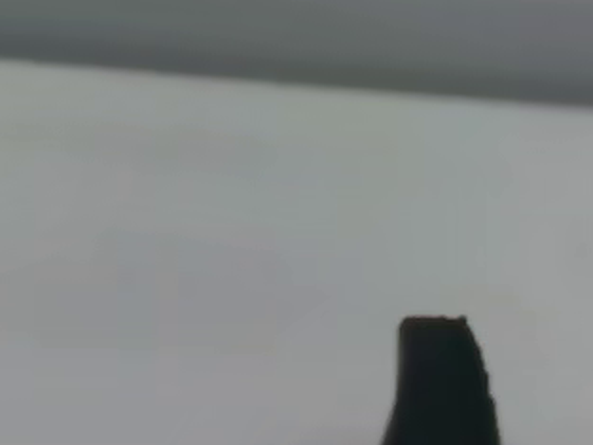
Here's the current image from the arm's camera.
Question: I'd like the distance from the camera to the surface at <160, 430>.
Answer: Estimated at 19.5 inches.

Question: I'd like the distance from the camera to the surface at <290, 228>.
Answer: Estimated at 22.0 inches.

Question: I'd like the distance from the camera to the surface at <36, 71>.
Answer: Estimated at 23.3 inches.

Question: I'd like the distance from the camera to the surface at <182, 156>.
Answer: Estimated at 22.6 inches.

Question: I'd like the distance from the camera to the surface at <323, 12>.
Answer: Estimated at 25.3 inches.

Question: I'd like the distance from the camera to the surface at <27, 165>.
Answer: Estimated at 22.0 inches.

